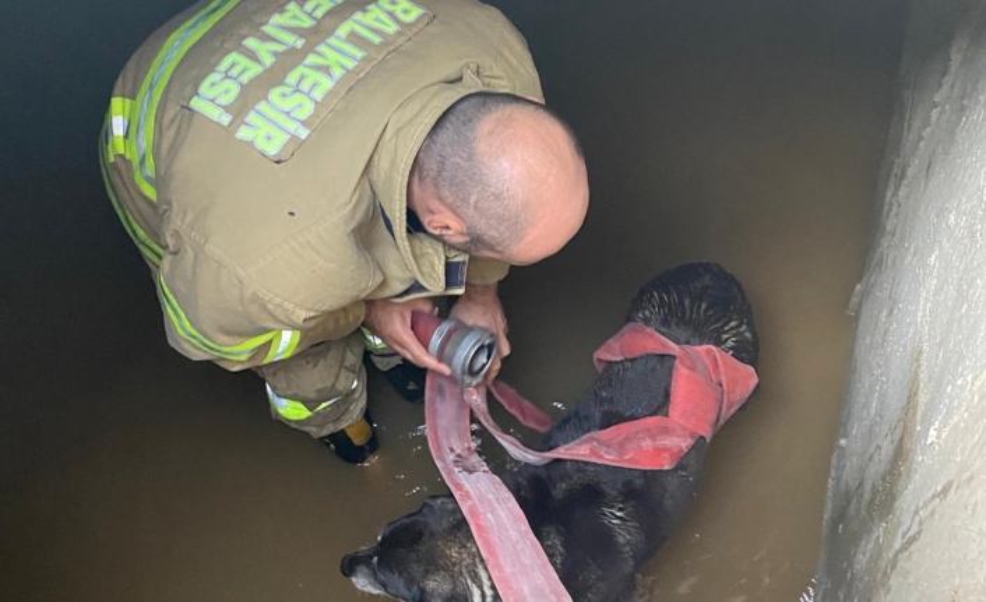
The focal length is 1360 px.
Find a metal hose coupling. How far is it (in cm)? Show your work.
Position in the image: (457, 345)
Edge pixels: (412, 314), (489, 369)
Size in pixels = sqrt((489 - 412)^2 + (369 - 314)^2) = 95 px
Actual size ≈ 11.0 cm
Distance = focal length * actual size / size in pixels = 1360 * 11.0 / 95 = 157.5 cm
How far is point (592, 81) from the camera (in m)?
2.10
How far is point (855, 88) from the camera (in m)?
2.08
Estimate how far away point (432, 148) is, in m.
1.35
